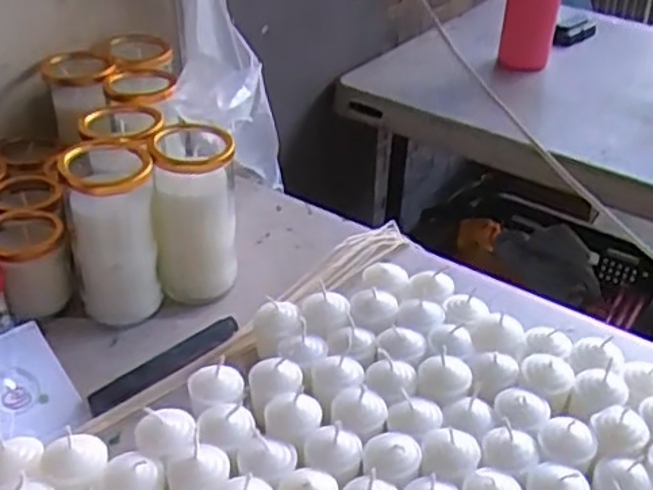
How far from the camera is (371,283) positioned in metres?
0.665

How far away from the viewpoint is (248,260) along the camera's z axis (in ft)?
2.562

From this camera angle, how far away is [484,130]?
1121 millimetres

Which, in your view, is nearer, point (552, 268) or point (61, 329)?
point (61, 329)

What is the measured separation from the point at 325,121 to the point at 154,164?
1.896 ft

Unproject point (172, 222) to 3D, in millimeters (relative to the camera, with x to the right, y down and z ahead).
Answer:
(-131, -19, 669)

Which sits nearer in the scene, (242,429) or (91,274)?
(242,429)

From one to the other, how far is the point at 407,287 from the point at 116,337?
24.8 centimetres

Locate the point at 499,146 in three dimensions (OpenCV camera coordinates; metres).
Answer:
(0.257, -0.146, 1.145)

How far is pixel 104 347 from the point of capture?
65.1 centimetres

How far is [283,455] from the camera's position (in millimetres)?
511

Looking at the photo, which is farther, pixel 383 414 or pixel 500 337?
pixel 500 337

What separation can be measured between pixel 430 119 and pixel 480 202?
0.396 meters

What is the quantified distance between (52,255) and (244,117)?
236mm

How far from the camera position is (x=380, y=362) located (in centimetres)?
58.8

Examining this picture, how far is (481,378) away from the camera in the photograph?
0.569 meters

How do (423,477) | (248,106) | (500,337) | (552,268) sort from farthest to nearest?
(552,268) → (248,106) → (500,337) → (423,477)

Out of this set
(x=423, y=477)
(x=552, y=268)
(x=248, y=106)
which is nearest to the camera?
(x=423, y=477)

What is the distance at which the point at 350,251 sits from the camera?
74.3 cm

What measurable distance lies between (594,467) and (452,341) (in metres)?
0.139

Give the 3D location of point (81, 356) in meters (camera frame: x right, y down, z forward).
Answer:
(-0.198, 0.090, 0.638)

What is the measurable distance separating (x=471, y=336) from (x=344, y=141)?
26.03 inches

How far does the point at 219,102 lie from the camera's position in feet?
2.372
